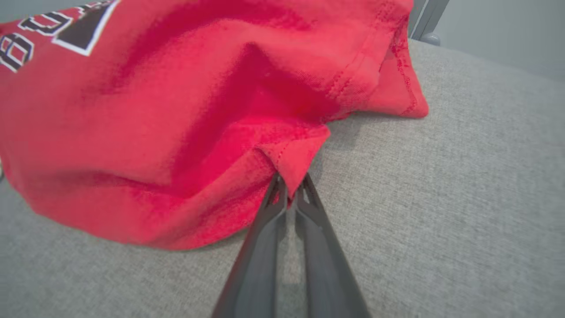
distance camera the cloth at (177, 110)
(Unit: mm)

103 mm

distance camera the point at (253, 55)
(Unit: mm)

103 mm

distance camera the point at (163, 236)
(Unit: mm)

103 mm

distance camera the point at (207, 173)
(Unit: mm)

115 mm

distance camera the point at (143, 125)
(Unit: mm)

103 mm

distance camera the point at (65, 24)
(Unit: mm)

105 mm

